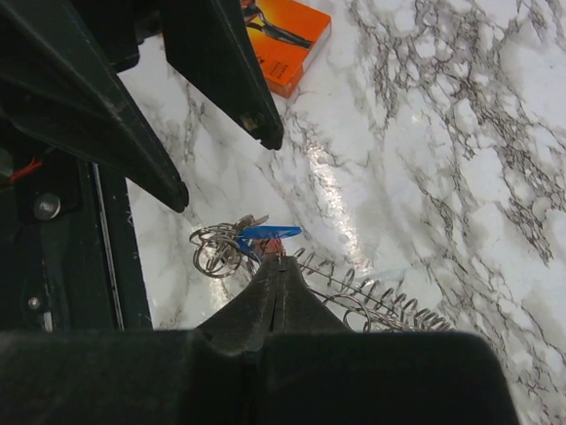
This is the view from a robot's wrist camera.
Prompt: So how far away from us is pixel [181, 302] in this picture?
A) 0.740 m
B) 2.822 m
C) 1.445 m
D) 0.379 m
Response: D

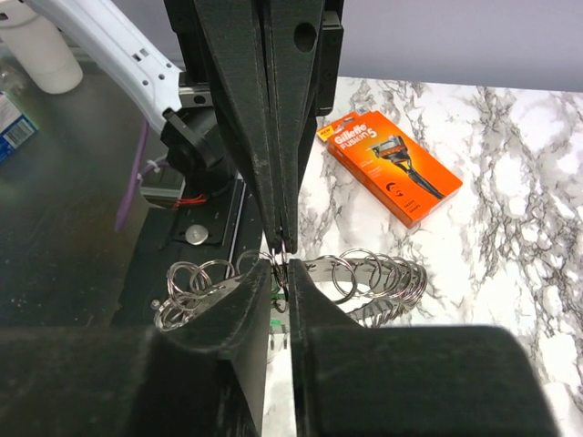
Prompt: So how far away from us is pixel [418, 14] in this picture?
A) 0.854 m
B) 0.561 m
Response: B

